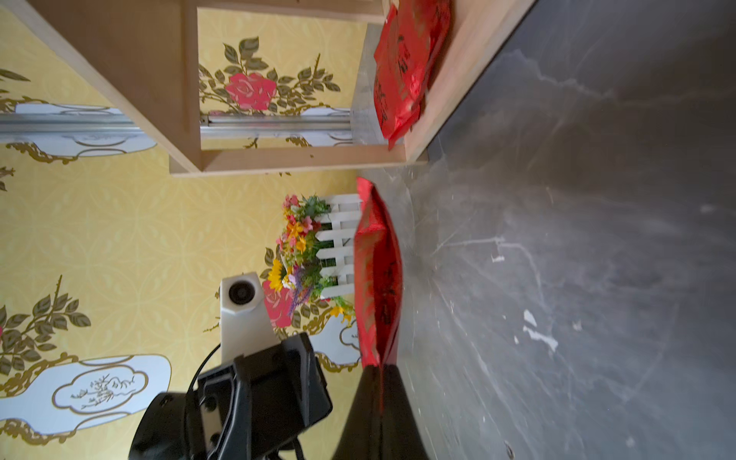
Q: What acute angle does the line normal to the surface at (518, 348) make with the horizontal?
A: 90 deg.
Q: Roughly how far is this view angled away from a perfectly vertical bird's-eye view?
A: 78 deg.
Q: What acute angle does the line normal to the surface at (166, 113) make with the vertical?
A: 6 deg.
